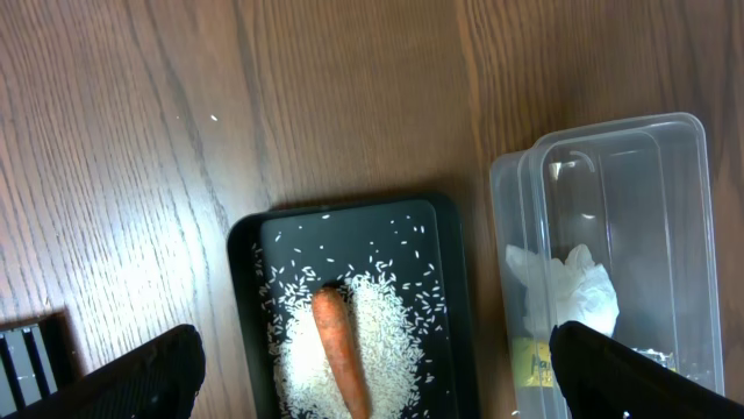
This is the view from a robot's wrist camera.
**Hey, is the hand aimed at the black tray @ (357, 225) to within about 40 millimeters? (Y/N)**
N.

**What's the remaining forward stroke to the black tray @ (357, 225)? Report lengths in millimeters.**
About 228 millimeters.

**What lateral offset do the fingertips have to make up to be aligned with the carrot @ (329, 310)? Report lengths in millimeters.**
Left: 37 millimeters.

**Find the depth of the carrot @ (329, 310). Report lengths in millimeters.**
About 318 millimeters.

